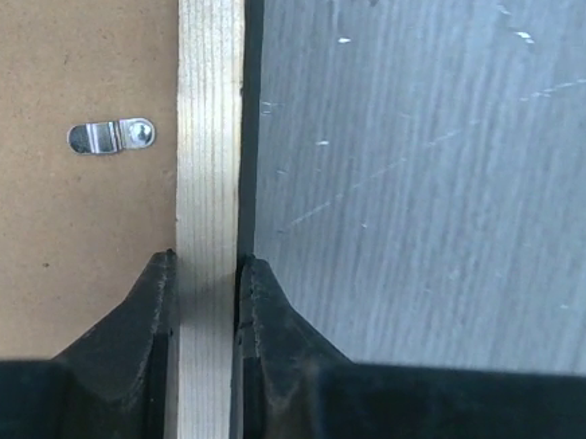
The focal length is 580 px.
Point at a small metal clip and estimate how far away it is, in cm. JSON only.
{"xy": [122, 134], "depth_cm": 20.7}
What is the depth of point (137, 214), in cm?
21.4
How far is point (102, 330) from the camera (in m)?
0.09
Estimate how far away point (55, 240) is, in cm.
22.0
